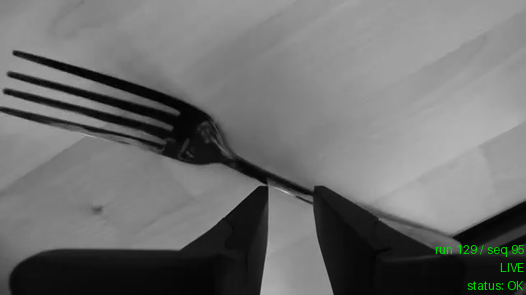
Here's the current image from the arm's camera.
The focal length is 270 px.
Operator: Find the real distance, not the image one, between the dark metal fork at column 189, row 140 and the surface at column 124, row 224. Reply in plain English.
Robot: Approximately 54 mm.
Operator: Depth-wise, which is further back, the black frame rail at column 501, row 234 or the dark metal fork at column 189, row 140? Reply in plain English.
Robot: The black frame rail lies farther out.
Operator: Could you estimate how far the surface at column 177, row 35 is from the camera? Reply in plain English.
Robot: Maybe 96 mm.
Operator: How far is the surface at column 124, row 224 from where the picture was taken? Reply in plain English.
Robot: I'd say 124 mm.
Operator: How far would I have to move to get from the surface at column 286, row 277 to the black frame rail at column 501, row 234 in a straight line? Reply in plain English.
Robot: The distance is about 116 mm.
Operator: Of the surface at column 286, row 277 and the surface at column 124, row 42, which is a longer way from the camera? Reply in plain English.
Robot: The surface at column 286, row 277, I'd say.
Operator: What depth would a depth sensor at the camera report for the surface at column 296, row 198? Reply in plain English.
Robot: Depth: 125 mm.
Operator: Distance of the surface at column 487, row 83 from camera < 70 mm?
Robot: no
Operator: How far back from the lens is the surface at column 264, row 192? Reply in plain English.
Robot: It's roughly 99 mm from the lens.
